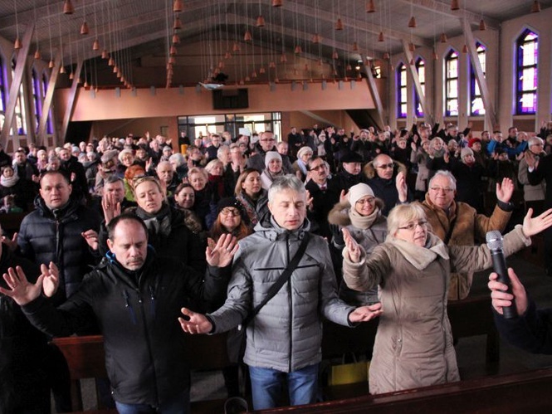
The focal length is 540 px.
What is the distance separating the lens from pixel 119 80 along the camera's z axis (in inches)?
1131

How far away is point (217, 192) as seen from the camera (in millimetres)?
5732

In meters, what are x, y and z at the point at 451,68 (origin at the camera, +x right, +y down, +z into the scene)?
(7.37, -5.81, 22.84)

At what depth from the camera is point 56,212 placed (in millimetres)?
3632

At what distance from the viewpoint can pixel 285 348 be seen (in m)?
2.61

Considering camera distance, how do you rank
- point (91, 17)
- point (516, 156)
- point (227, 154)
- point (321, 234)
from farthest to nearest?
point (91, 17), point (516, 156), point (227, 154), point (321, 234)

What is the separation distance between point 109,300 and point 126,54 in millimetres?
26459

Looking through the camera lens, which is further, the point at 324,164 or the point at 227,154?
the point at 227,154

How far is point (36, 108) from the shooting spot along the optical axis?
2214 centimetres

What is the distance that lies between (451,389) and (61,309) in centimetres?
174

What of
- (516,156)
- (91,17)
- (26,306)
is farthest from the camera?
(91,17)

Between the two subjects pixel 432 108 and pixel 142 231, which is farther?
pixel 432 108

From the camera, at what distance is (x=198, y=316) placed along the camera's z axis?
2379 mm

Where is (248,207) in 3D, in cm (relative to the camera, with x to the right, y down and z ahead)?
(-23, 1, 459)

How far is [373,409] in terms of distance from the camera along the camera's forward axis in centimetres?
206

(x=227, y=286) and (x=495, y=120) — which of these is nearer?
(x=227, y=286)

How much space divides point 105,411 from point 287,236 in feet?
4.92

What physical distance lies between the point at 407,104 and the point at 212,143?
16646 millimetres

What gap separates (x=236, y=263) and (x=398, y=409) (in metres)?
1.02

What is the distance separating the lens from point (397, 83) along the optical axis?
90.0ft

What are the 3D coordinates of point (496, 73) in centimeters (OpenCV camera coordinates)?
(786, -476, 1944)

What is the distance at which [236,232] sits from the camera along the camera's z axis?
13.6 ft

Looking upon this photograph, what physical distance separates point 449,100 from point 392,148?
38.2ft
